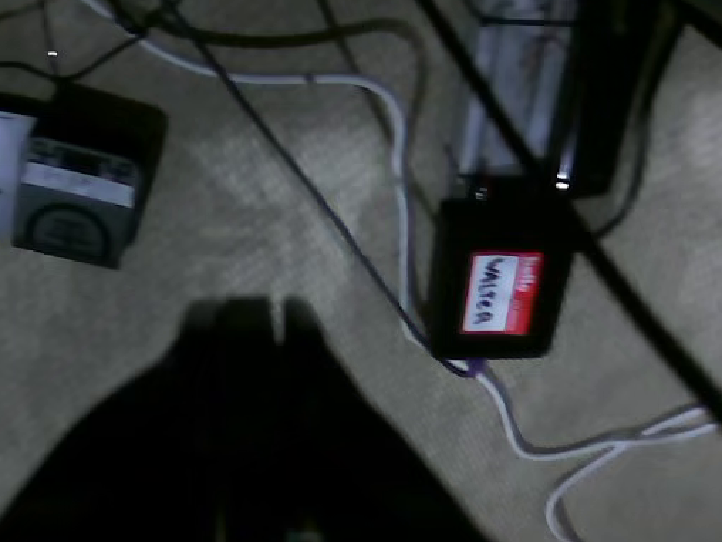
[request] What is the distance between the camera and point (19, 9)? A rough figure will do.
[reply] Point (19, 9) sits about 53 cm away.
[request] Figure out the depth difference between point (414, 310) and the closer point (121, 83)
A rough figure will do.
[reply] Point (414, 310) sits 12 cm further back.
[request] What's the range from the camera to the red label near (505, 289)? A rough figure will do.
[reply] The red label near (505, 289) sits about 58 cm away.
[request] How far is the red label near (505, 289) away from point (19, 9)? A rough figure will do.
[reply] It's about 39 cm.
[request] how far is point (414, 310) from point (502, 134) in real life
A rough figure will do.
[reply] ~18 cm
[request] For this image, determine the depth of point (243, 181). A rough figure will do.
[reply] I'd estimate 61 cm.
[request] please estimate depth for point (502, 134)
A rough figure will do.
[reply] Roughly 55 cm.
